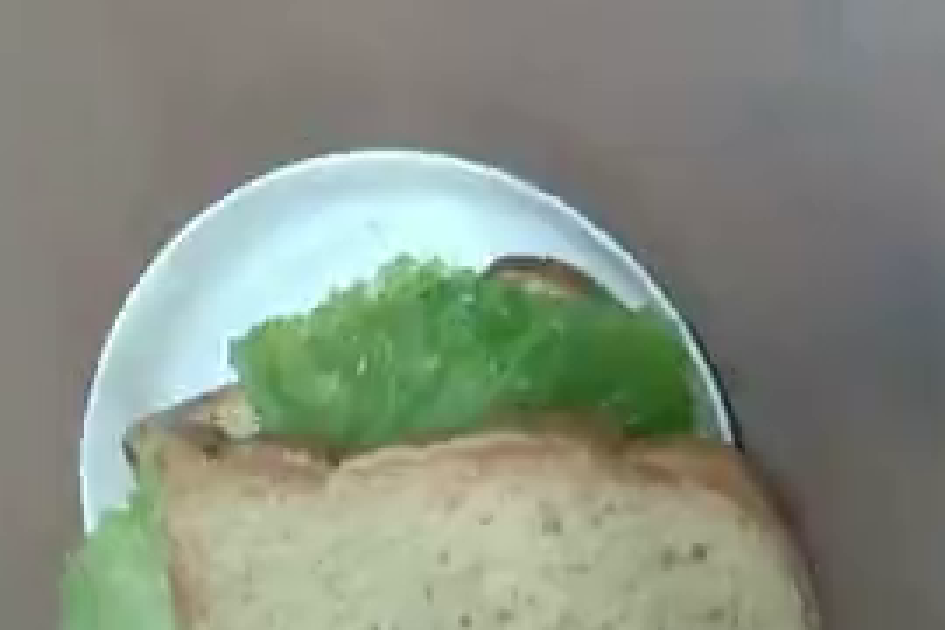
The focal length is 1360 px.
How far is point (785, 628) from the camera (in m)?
0.284
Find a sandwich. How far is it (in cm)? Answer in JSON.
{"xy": [470, 624], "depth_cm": 28.5}
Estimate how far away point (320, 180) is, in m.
0.348
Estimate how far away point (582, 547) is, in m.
0.280
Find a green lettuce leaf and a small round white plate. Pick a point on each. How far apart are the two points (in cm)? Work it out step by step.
Green lettuce leaf: pixel (418, 351), depth ≈ 32.5 cm
Small round white plate: pixel (316, 222), depth ≈ 35.7 cm
Gap across the image ≈ 4.5 cm
Depth gap = 35.7 − 32.5 = 3.2 cm
Distance = √(gap across the image² + depth gap²) = √(4.5² + 3.2²) = 5.5 cm
